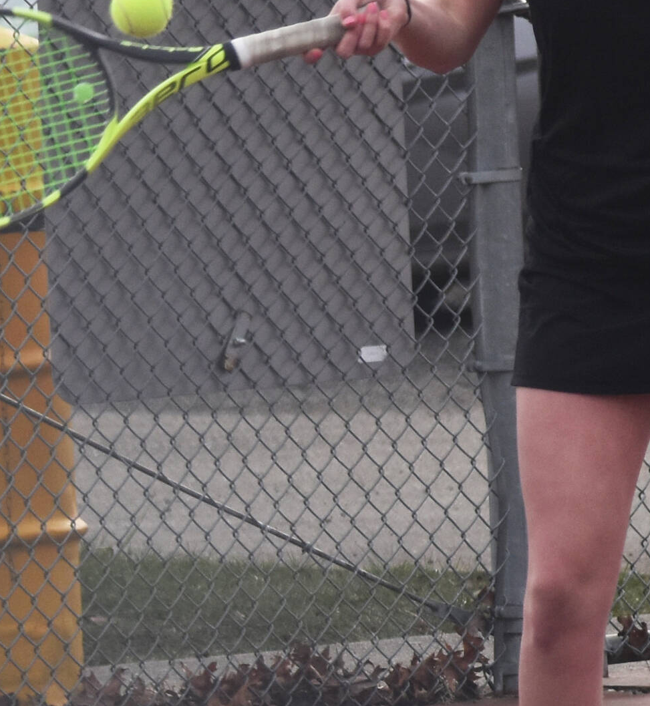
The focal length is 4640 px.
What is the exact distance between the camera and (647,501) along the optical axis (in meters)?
14.9

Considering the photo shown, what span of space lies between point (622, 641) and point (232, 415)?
6.60 meters

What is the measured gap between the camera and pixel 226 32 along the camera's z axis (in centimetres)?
1004

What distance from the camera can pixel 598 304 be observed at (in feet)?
21.1

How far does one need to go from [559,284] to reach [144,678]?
13.4ft

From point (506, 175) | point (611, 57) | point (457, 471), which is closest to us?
point (611, 57)

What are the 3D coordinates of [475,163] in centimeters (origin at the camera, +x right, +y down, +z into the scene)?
(33, -41, 1005)

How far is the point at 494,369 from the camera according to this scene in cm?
999

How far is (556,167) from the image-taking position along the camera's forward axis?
6553 mm

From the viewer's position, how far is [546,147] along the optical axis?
6.60 metres

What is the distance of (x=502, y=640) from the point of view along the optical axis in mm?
10273

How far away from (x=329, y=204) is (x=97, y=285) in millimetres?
536

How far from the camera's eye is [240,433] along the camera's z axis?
17021 millimetres

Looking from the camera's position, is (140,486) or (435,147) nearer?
(435,147)

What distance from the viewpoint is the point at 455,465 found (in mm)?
16077

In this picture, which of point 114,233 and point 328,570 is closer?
point 114,233

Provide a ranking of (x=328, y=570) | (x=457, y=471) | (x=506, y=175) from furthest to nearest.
(x=457, y=471)
(x=328, y=570)
(x=506, y=175)

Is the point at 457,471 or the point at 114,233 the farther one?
the point at 457,471

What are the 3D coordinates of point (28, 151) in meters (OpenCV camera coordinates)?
(-0.47, -0.32, 7.43)

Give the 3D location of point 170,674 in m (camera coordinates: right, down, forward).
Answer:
(-0.35, 0.74, 10.65)

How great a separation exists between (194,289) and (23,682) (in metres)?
0.94

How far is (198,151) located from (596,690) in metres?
3.85

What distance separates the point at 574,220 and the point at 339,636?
4.76 meters
